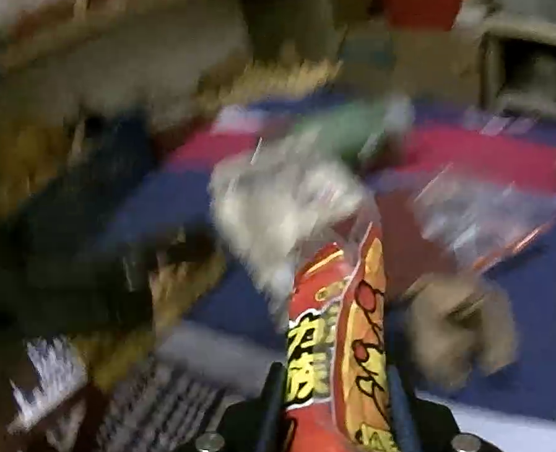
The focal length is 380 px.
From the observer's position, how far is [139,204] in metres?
0.371

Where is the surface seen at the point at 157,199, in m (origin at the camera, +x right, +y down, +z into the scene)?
(-0.120, -0.028, 0.366)

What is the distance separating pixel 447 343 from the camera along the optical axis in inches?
6.00

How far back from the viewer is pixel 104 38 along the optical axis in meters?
0.681

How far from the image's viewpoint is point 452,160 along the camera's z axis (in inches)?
12.06

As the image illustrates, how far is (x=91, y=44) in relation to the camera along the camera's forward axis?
664 millimetres

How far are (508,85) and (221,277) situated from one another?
0.956m

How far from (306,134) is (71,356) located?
23.9 cm

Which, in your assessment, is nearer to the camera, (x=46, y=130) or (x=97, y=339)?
(x=97, y=339)

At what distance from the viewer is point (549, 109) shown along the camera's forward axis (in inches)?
29.09

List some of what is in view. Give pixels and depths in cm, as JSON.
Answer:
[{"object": "green jar", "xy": [360, 126], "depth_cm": 29.8}, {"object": "blue crate", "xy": [87, 188], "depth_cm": 51.2}, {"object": "grey bag", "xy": [285, 200], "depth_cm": 25.8}, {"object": "red-orange wrapper", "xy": [341, 361], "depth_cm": 10.1}]

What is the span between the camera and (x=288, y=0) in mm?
838

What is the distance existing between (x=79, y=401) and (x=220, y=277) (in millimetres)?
126

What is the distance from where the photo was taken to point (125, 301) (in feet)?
0.382

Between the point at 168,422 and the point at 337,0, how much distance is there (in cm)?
94.9

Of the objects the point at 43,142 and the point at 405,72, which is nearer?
the point at 43,142

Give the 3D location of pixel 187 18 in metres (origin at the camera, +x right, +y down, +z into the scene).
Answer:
(-0.235, -0.510, 0.820)

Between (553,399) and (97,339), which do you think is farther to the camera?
(97,339)
